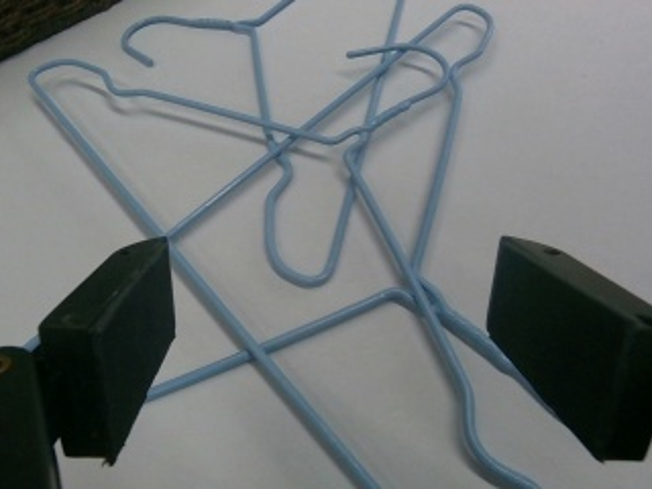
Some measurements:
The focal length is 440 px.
Input: Can you tell how far point (496, 225) is from the camera? [millimetres] Return JSON.
Output: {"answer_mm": 217}
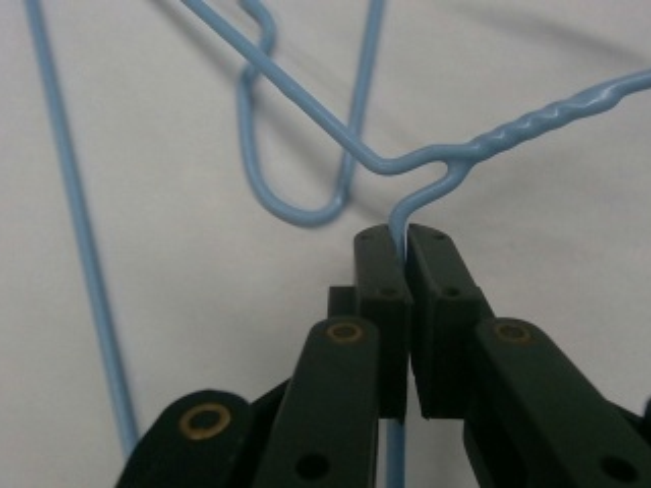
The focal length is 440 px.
Input: Can you tell how far point (161, 153) is from the camera? [millimetres] Return JSON.
Output: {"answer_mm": 155}
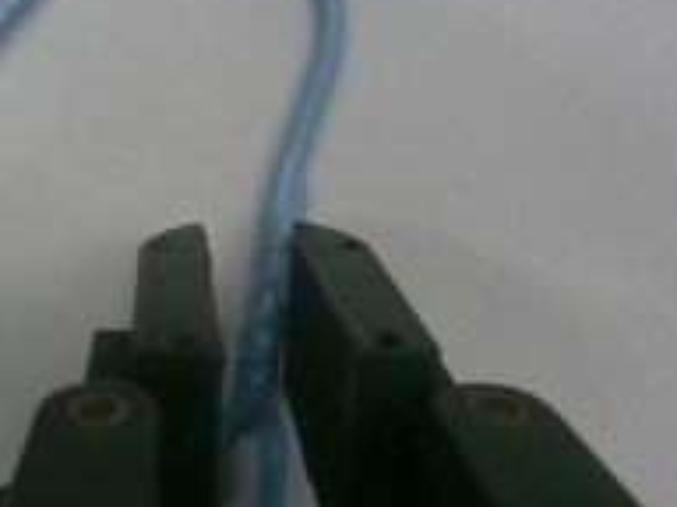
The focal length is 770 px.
Input: Can you tell how far point (322, 135) is from the camera? [millimetres] Return JSON.
Output: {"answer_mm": 121}
